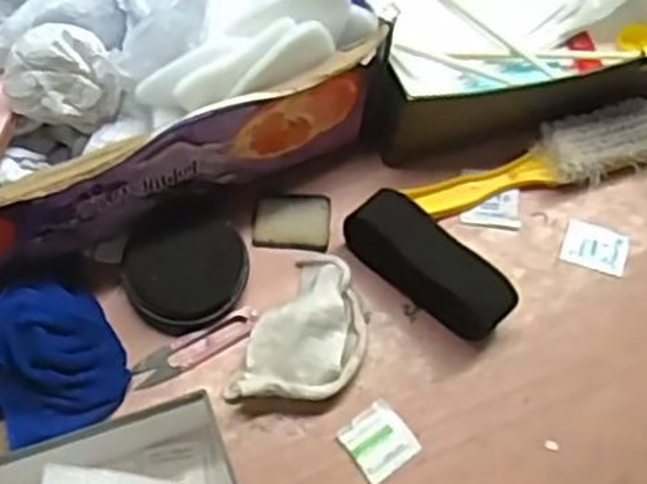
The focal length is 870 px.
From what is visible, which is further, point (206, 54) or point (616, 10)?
point (616, 10)

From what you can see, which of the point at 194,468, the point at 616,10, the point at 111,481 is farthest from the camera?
the point at 616,10

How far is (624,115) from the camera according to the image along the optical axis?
2.330 ft

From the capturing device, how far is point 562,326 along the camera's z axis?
0.670 m

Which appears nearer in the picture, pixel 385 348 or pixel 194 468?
pixel 194 468

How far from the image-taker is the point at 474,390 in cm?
64.3

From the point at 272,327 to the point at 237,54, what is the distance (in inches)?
7.66

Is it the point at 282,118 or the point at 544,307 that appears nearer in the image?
the point at 282,118

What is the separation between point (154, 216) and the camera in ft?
2.132

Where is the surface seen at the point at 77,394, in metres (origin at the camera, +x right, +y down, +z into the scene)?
(-0.171, 0.107, 0.590)

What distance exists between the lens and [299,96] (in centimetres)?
59.5

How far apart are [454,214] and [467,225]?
1.3 cm

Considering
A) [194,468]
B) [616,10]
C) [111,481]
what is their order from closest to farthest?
[111,481] → [194,468] → [616,10]

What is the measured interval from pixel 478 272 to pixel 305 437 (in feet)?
0.555

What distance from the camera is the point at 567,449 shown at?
0.630m

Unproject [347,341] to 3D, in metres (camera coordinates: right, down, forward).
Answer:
(0.016, 0.071, 0.632)

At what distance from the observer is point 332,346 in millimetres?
608

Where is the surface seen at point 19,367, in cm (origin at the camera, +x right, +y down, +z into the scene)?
(-20.6, 8.6, 57.0)

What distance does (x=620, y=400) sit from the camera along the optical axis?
0.649 meters

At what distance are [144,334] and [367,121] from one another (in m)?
0.237

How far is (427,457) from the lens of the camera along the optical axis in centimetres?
61.8

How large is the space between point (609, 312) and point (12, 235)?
43.8 centimetres

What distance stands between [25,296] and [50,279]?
7.3 cm
